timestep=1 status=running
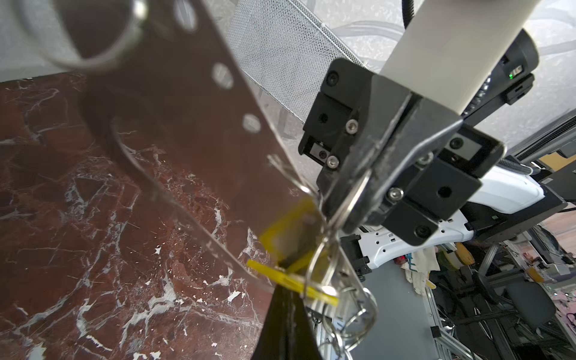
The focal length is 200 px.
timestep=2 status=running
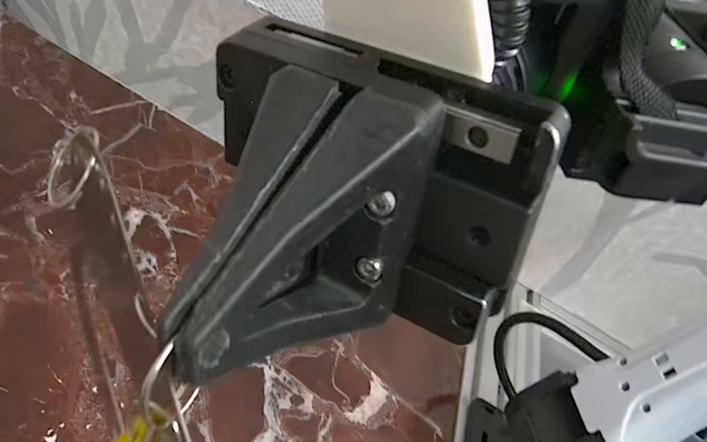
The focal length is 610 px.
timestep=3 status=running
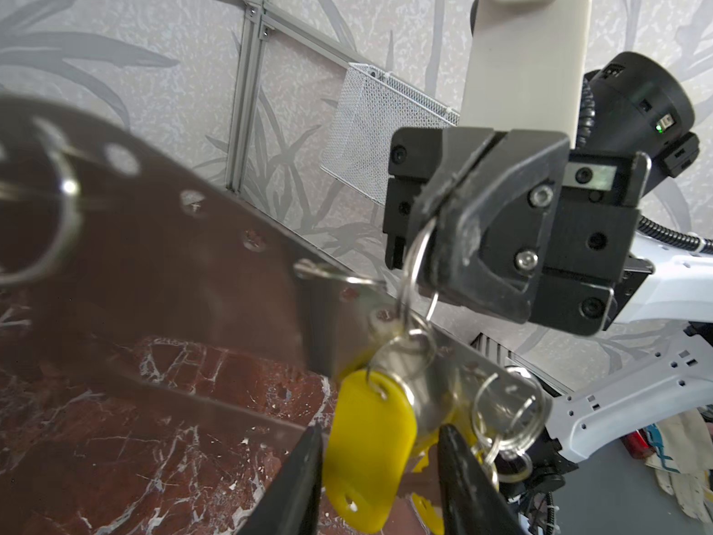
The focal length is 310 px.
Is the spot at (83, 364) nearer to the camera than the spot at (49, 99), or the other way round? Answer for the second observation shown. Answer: spot at (83, 364)
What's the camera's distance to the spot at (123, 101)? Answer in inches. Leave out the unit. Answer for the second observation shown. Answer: 28.3
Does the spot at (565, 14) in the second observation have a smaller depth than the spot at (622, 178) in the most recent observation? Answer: No.
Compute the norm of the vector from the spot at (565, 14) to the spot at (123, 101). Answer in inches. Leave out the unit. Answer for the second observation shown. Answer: 24.1
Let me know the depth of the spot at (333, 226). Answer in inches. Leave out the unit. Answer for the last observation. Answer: 30.9
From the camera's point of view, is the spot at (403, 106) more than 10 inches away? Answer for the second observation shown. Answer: No.
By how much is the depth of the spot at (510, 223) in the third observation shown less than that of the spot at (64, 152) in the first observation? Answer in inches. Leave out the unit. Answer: 10.0
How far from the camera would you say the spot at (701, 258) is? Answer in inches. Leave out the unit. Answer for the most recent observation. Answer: 8.7
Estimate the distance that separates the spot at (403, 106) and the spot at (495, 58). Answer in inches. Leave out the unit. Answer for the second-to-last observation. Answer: 1.7
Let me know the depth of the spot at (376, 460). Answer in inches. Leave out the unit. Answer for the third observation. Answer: 3.3
